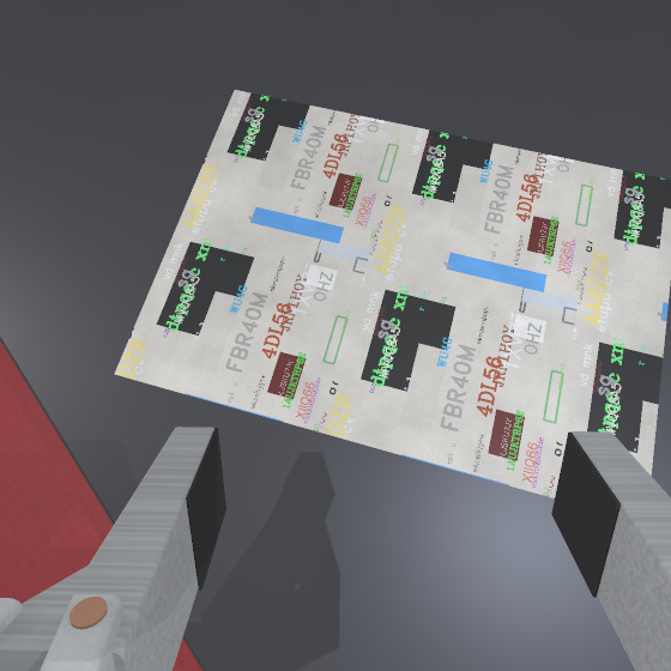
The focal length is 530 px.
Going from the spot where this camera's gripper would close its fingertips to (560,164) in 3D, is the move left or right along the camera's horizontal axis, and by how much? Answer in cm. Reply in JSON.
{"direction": "right", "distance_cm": 13.1}

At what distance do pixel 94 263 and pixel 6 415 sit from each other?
0.823m

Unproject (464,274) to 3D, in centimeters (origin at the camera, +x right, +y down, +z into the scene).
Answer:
(7.7, -3.6, 31.8)

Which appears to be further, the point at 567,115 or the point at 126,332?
the point at 567,115

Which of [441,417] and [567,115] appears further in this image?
[567,115]

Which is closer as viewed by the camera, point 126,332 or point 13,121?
point 126,332

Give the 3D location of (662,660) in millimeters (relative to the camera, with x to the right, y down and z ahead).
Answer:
(49, 49, 81)

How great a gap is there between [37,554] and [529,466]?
924 mm

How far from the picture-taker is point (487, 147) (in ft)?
1.135

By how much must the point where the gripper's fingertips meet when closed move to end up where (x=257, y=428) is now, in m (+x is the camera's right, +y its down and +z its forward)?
(-0.055, 0.021, 0.175)

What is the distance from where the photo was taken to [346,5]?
389 millimetres

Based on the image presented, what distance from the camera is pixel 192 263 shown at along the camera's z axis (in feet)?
1.072

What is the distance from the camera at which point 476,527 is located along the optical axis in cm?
27.4

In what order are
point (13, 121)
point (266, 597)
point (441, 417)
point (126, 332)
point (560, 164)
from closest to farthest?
1. point (266, 597)
2. point (441, 417)
3. point (126, 332)
4. point (560, 164)
5. point (13, 121)

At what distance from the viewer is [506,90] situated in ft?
1.182

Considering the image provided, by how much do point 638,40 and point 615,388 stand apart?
253 mm

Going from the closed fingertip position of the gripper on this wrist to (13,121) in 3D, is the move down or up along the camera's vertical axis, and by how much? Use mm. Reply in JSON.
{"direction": "up", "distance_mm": 178}

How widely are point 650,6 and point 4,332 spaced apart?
19.09 inches

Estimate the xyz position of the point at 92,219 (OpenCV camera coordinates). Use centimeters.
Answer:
(-15.5, -7.4, 33.9)

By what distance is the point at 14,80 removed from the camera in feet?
1.239

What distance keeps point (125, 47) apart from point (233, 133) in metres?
0.114

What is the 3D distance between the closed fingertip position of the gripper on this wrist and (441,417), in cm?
17.9

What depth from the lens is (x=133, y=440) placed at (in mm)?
294

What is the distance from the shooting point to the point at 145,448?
29.2cm

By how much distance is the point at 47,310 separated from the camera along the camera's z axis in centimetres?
32.0

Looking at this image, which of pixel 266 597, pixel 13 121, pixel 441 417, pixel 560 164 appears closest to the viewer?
pixel 266 597

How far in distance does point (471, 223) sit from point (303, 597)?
232 millimetres
